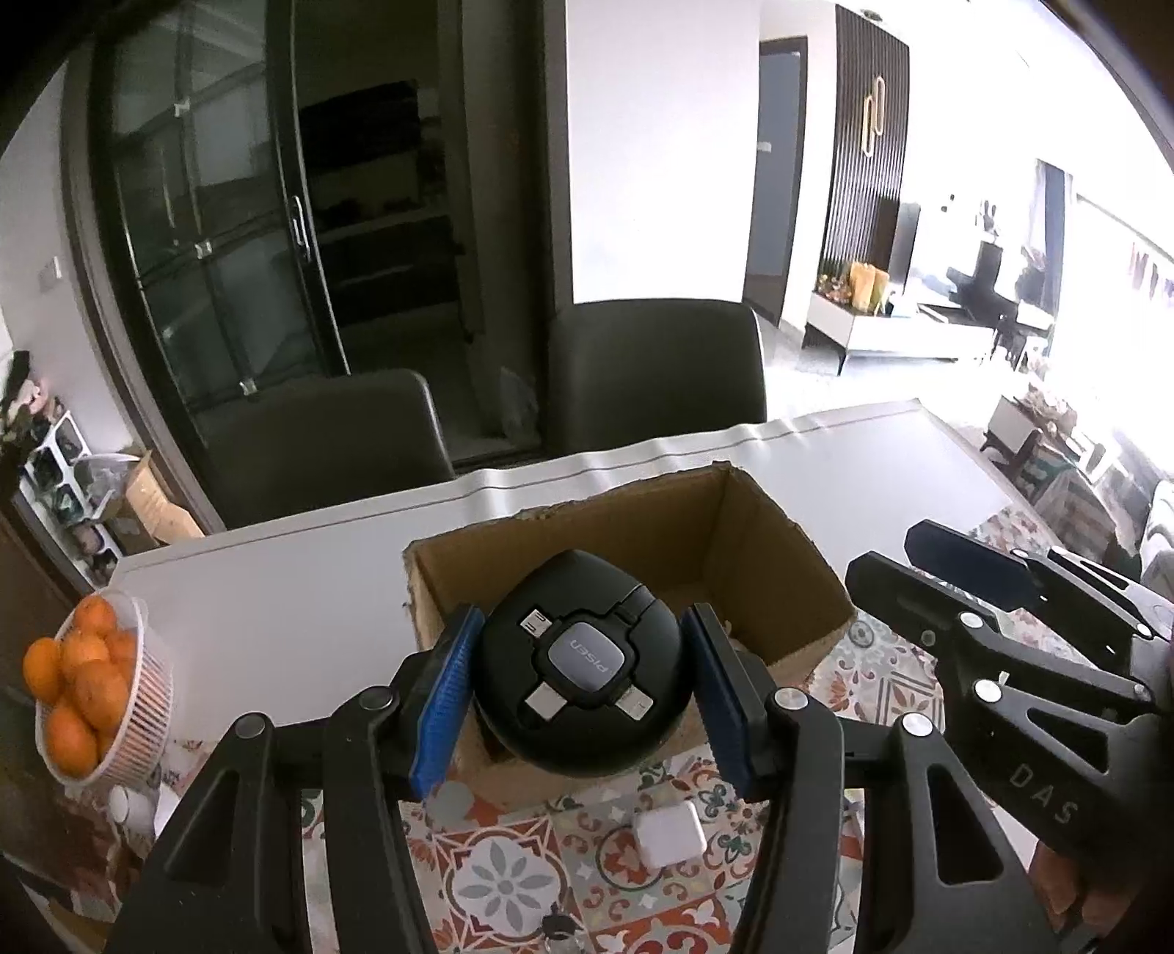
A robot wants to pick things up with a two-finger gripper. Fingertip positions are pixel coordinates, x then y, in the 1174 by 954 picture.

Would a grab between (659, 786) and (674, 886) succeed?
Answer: No

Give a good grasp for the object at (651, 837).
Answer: [[620, 849], [709, 823]]

